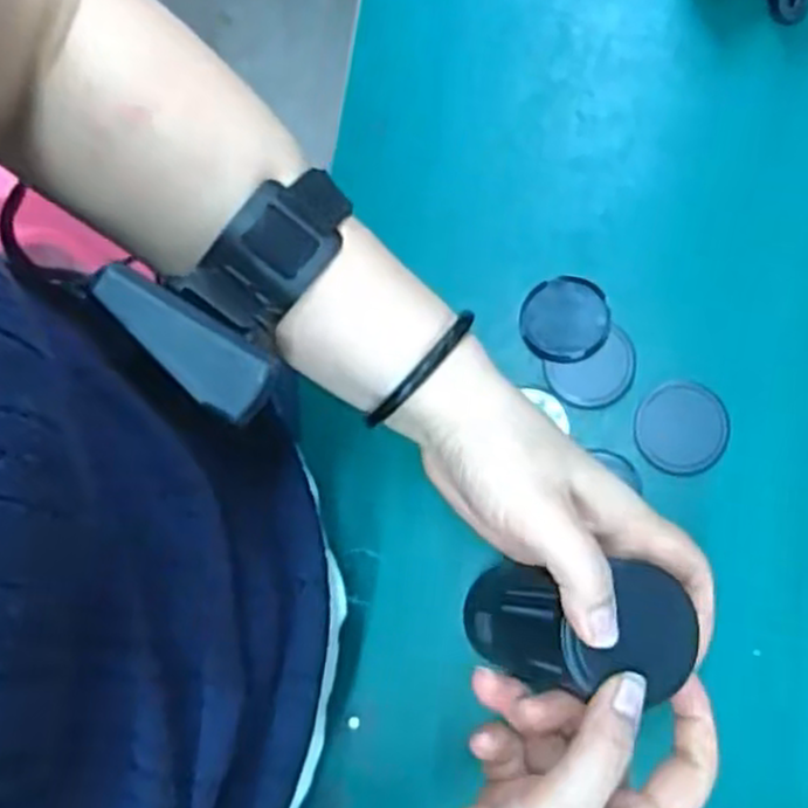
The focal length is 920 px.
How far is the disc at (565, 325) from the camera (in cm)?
52.3
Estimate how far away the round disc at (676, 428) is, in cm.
51.5
